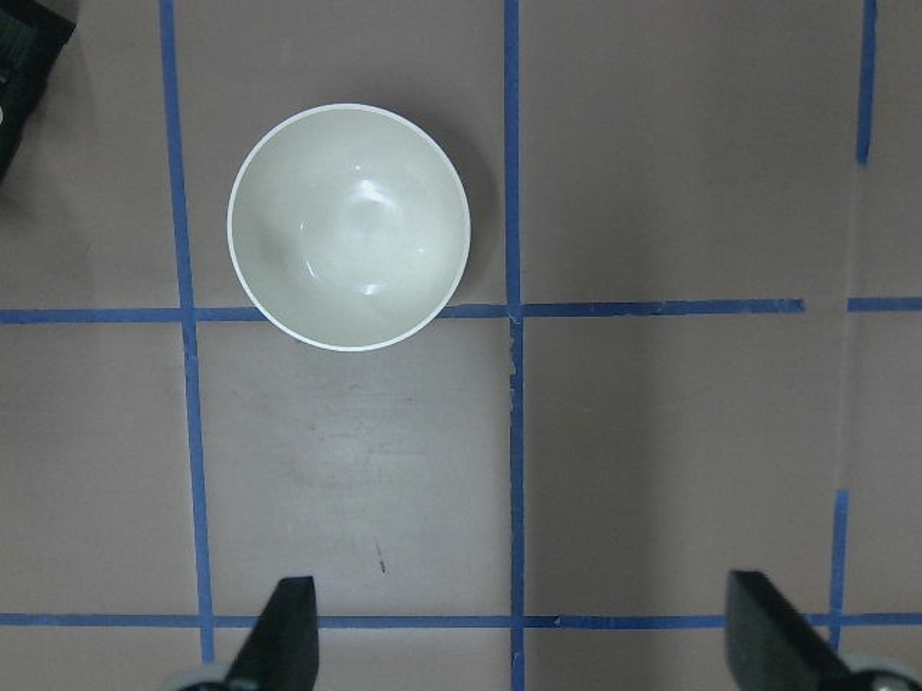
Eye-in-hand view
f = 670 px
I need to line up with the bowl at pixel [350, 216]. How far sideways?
10 centimeters to the left.
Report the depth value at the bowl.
About 48 centimeters.
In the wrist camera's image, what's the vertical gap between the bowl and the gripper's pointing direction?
The bowl is 12 centimeters up.
